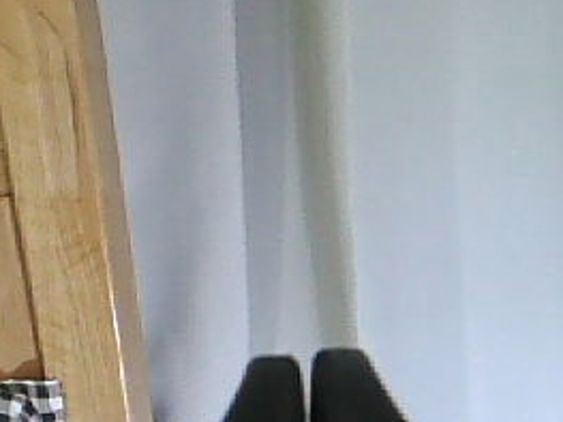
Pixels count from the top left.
line length pixel (476, 65) to pixel (553, 397) (cm): 27
depth reading for pixel (476, 230) (cm): 83
point-to-point distance pixel (435, 136)–pixel (352, 247) (cm): 11
